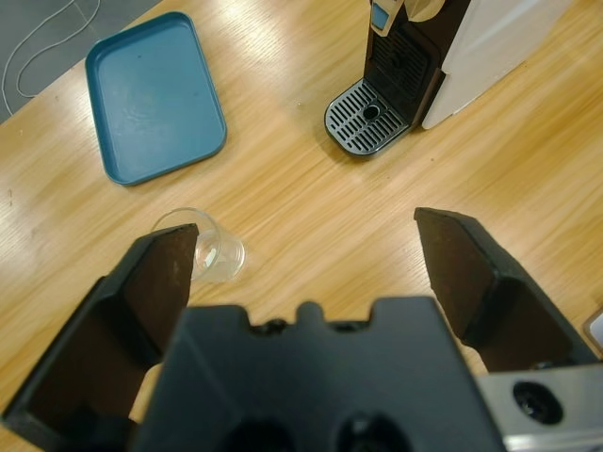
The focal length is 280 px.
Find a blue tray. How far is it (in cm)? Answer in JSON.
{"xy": [160, 122], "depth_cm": 37.9}
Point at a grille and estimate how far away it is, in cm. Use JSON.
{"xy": [363, 122], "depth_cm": 32.8}
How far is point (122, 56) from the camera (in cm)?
40.4
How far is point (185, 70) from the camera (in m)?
0.390
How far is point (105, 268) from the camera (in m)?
0.353
